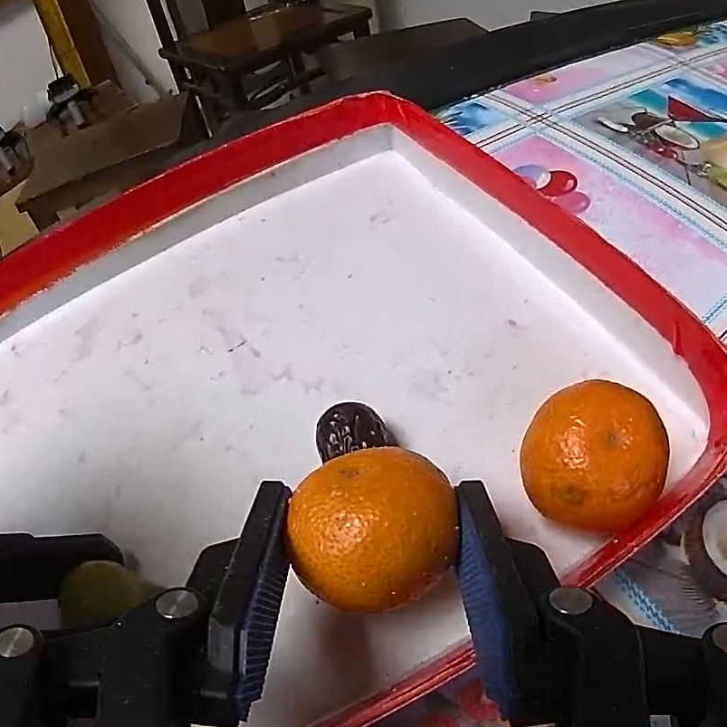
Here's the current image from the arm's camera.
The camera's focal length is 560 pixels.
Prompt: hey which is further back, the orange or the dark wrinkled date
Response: The dark wrinkled date

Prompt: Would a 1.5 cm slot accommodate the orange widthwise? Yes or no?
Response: No

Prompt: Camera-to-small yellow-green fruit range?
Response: ~11.5 cm

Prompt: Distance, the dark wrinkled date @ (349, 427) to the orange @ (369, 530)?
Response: ~4.3 cm

